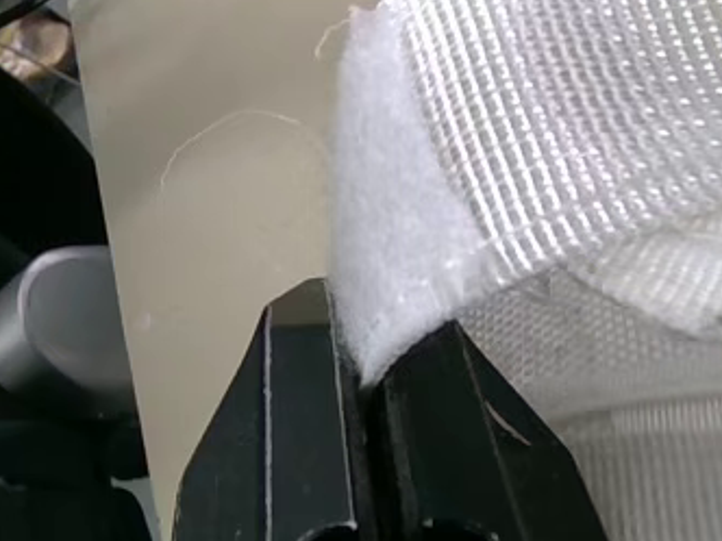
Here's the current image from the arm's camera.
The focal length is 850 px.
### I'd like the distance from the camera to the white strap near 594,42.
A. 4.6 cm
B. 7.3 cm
B

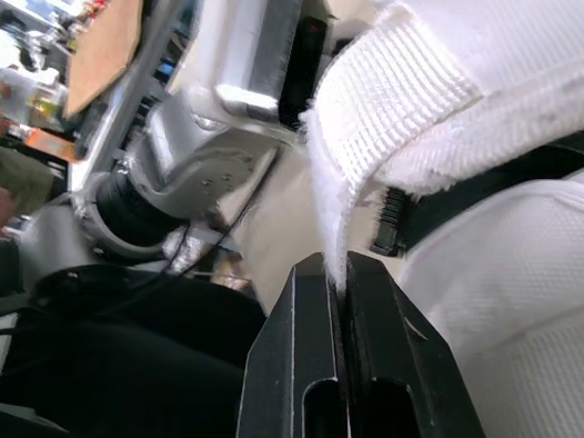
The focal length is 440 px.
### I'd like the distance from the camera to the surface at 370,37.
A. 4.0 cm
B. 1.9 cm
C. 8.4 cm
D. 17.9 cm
C

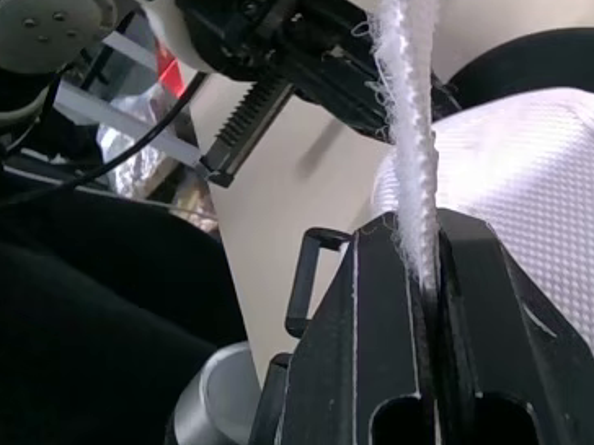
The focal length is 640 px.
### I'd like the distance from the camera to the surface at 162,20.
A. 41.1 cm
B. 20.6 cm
B

